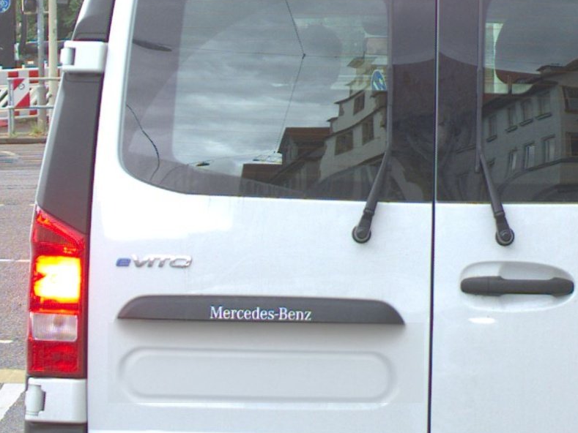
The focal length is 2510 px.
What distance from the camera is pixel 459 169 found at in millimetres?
5470

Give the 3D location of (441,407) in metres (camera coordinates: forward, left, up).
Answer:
(5.46, -0.33, -0.41)

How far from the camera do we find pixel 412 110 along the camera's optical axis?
5480mm

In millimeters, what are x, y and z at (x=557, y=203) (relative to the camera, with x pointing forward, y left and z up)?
(5471, -588, 28)

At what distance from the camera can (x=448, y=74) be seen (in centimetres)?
543

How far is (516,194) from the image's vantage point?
538 cm

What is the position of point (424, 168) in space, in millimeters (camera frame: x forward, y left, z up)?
(5415, -292, 103)

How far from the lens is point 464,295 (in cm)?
542

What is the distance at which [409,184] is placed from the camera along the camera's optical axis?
17.9ft

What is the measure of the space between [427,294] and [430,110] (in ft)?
1.31

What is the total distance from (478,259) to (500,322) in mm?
145

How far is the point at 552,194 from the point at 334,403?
0.65m

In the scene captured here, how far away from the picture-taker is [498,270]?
5.43 meters

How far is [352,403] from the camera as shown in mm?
5443

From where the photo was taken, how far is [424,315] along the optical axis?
545 cm
